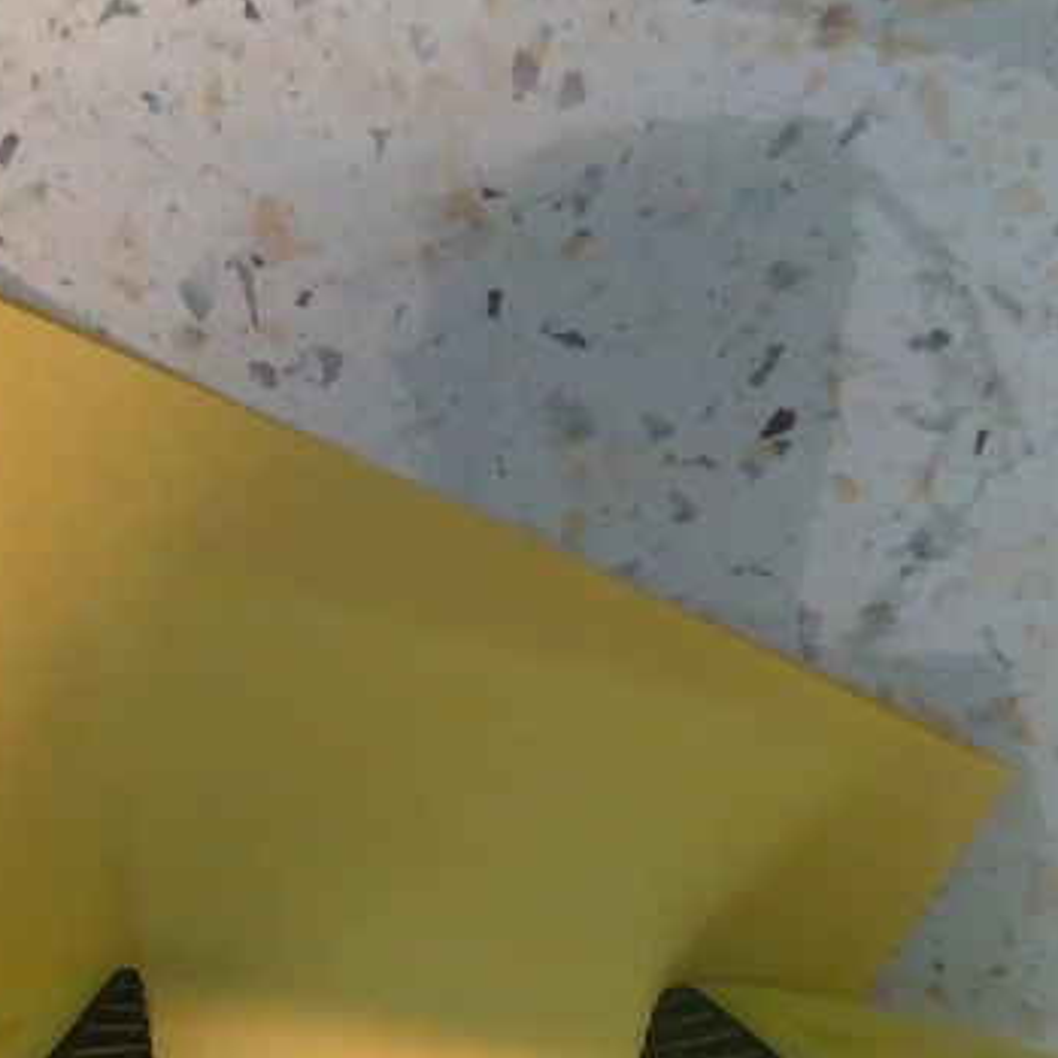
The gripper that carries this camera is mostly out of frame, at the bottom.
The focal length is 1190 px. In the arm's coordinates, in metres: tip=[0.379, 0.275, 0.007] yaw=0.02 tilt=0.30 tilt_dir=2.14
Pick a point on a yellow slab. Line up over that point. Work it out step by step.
Yellow slab: pixel (31, 665)
Going straight down, the gripper lands at: (413, 1029)
Error right in the image: about -0.029 m
Error up in the image: about 0.029 m
Image right, in the arm's axes = (cos(yaw), sin(yaw)) = (cos(0.02), sin(0.02)) = (1.000, 0.020)
Image up, in the arm's axes = (-sin(yaw), cos(yaw)) = (-0.020, 1.000)
Move = error right * image right + error up * image up = -0.029 * (1.000, 0.020) + 0.029 * (-0.020, 1.000) = (-0.030, 0.028) m
Target = tip + move = (0.379, 0.275) + (-0.030, 0.028) = (0.349, 0.303) m
Length of the move = sqrt((-0.030)^2 + 0.028^2) = 0.041 m
Already lined up (within 0.02 m)? 0.041 >= 0.02, so no
